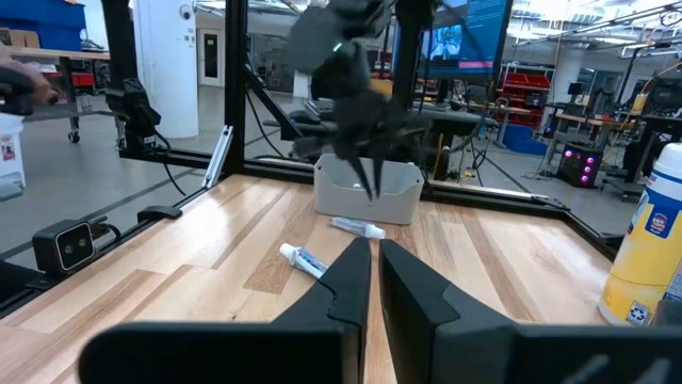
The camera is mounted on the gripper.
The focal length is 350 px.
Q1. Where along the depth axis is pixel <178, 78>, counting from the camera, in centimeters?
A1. I'd say 343.6 centimeters.

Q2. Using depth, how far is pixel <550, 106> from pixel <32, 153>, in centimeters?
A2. About 547.6 centimeters apart.

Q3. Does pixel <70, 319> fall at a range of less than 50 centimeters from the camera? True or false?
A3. True

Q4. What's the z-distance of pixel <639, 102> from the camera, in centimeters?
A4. Around 341.0 centimeters.

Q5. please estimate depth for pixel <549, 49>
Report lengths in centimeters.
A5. Roughly 462.7 centimeters.

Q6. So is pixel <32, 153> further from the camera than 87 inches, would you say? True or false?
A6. True

